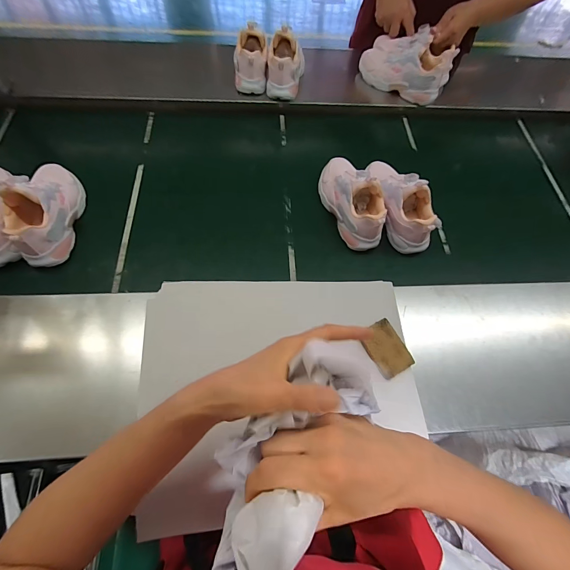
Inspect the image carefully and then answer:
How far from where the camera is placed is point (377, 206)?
22.95 inches

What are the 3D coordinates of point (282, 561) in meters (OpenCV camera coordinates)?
(-0.002, 0.159, 0.177)

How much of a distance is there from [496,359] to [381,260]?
252mm

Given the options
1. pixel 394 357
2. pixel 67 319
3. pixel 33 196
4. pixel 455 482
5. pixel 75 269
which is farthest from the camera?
pixel 67 319

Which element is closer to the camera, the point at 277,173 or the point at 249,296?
the point at 249,296

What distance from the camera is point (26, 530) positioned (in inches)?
9.94

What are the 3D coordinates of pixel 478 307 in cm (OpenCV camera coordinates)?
(33.8, 3.9, 53.8)

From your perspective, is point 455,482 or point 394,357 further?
point 394,357

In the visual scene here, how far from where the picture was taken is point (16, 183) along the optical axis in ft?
1.607

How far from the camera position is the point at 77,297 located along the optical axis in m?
1.011

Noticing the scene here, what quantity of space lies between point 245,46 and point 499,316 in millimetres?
781

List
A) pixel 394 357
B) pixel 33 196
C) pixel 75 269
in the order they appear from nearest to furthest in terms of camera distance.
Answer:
pixel 394 357 → pixel 33 196 → pixel 75 269

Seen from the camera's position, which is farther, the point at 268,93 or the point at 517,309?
the point at 268,93

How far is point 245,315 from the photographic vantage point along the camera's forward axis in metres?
0.458

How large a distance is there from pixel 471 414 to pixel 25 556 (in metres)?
0.530

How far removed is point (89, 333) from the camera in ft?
3.477

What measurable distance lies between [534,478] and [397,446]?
1.859 ft

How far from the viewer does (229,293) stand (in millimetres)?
451

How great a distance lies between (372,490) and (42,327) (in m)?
1.113

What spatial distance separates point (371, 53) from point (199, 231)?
2.029ft

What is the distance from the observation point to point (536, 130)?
93.4 cm

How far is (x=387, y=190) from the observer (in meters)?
0.593

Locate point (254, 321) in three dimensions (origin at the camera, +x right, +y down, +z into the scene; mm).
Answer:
(-45, 54, 460)
